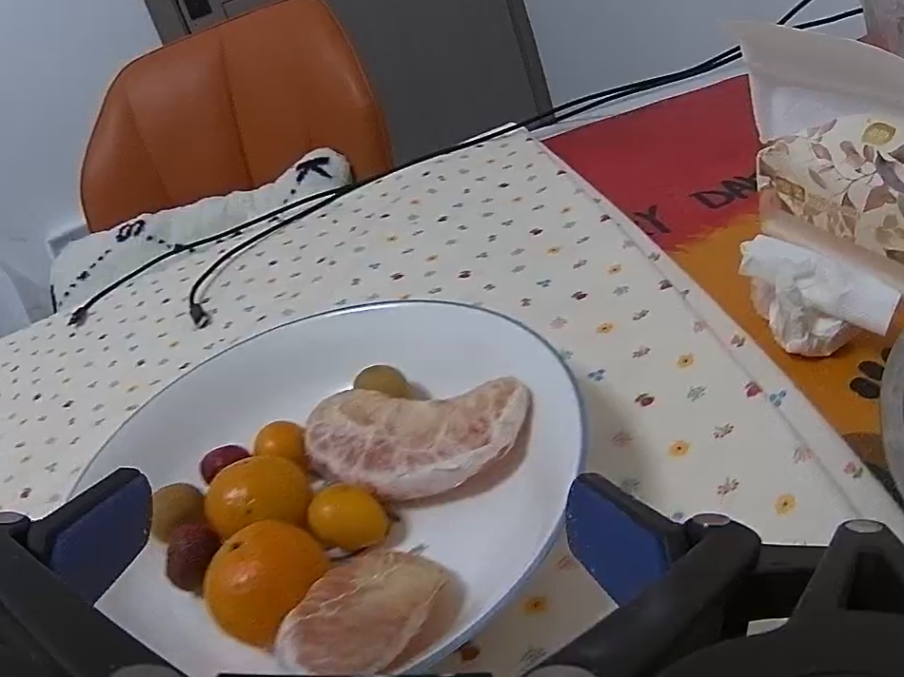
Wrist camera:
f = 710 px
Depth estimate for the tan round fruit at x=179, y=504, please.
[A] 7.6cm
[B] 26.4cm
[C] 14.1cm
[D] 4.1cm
[B] 26.4cm
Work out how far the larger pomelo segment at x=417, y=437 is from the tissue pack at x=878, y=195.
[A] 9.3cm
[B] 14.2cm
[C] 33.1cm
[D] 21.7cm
[D] 21.7cm
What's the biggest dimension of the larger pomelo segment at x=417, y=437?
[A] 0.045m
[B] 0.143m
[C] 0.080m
[C] 0.080m
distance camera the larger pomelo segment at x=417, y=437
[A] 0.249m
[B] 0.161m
[A] 0.249m
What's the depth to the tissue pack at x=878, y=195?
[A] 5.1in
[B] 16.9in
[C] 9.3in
[C] 9.3in
